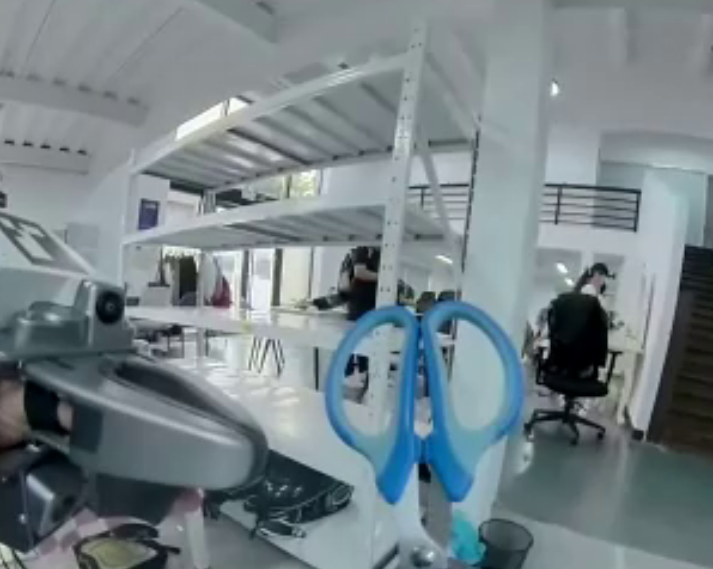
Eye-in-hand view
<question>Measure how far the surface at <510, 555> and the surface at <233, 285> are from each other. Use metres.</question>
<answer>6.50 meters</answer>
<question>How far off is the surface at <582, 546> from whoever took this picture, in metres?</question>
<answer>0.99 meters</answer>
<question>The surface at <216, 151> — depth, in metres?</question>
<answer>1.86 meters</answer>
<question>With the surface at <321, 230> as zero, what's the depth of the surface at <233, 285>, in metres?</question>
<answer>5.06 meters</answer>
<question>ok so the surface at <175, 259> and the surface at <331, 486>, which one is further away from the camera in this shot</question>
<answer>the surface at <175, 259></answer>
